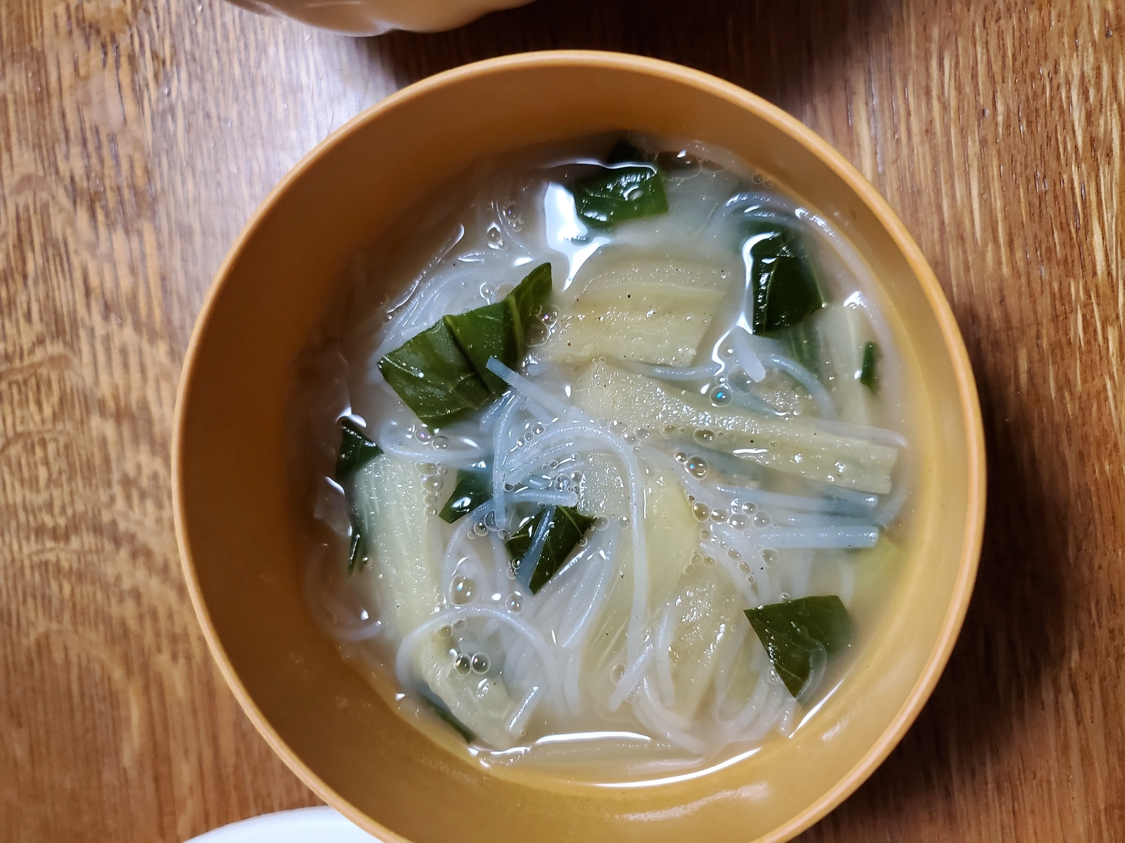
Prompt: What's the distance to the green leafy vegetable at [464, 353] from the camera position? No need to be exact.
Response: 6 inches

